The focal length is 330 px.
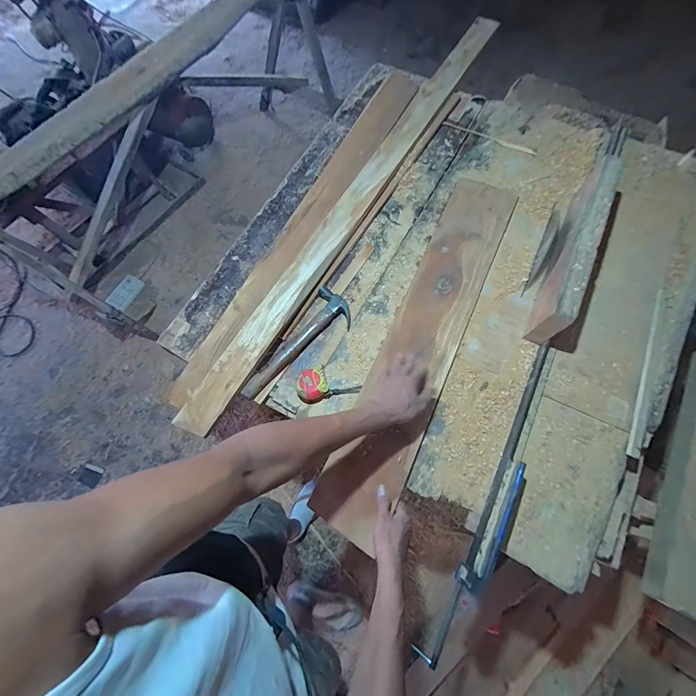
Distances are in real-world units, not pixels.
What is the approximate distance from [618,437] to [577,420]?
0.082 m

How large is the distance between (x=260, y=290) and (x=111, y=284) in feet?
4.253

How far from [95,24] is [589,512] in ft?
8.328

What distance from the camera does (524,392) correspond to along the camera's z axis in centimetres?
73.1

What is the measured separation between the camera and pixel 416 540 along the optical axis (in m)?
1.316

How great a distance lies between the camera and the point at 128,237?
5.981 ft

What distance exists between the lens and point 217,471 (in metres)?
0.352

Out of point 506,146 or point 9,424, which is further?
point 9,424

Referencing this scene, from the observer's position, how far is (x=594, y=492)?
67.8 centimetres

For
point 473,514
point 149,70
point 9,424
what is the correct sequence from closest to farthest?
point 473,514 < point 149,70 < point 9,424

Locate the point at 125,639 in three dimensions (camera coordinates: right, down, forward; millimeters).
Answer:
(-149, 195, 223)

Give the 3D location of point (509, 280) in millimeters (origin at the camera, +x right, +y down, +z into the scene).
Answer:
(405, -170, 836)

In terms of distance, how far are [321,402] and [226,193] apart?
5.065 feet

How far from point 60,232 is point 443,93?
6.441 ft

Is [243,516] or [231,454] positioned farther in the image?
[243,516]

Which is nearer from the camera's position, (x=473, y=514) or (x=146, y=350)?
(x=473, y=514)

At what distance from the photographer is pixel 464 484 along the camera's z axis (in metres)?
0.699

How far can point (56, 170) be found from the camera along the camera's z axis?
1.277m

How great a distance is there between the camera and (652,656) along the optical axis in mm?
1130

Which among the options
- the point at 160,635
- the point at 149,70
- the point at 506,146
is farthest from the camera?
the point at 149,70

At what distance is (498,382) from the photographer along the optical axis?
758 millimetres

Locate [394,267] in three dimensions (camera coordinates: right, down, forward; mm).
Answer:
(122, -212, 874)

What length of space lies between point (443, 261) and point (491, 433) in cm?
43.4
